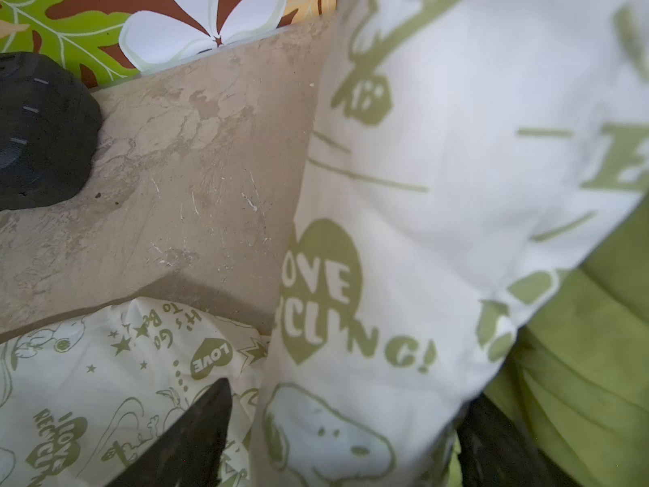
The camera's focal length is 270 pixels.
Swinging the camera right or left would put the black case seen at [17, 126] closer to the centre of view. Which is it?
left

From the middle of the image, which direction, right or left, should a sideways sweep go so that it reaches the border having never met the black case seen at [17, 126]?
right

